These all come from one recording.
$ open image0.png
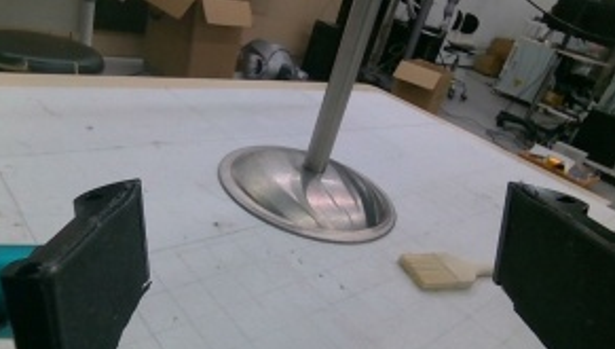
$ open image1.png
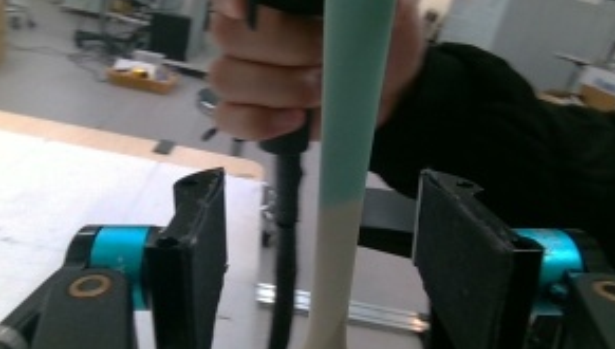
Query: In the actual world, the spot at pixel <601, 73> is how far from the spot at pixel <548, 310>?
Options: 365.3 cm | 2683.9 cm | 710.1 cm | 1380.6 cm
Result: 365.3 cm
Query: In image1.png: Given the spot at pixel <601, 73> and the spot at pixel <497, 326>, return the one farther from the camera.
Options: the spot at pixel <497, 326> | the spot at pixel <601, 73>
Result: the spot at pixel <601, 73>
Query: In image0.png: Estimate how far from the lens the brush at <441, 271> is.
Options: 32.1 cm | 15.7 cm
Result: 32.1 cm
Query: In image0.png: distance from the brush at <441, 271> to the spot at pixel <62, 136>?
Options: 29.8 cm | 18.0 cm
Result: 29.8 cm
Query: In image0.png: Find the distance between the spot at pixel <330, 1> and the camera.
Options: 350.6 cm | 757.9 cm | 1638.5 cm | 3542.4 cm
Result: 350.6 cm
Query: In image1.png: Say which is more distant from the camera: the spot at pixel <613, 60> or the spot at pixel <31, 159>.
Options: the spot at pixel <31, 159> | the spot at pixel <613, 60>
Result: the spot at pixel <613, 60>
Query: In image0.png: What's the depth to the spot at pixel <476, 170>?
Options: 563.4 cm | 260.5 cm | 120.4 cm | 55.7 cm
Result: 55.7 cm
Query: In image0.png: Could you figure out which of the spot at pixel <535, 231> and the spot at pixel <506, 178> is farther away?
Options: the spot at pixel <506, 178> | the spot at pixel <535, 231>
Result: the spot at pixel <506, 178>
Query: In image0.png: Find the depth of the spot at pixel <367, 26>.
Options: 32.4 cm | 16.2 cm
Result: 32.4 cm
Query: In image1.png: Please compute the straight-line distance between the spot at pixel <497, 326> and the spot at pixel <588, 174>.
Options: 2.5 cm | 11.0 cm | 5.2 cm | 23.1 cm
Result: 23.1 cm
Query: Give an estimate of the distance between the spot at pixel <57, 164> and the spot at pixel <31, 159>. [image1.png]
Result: 2.6 cm
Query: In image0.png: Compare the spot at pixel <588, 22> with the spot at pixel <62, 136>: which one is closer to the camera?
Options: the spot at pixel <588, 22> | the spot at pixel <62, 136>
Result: the spot at pixel <62, 136>
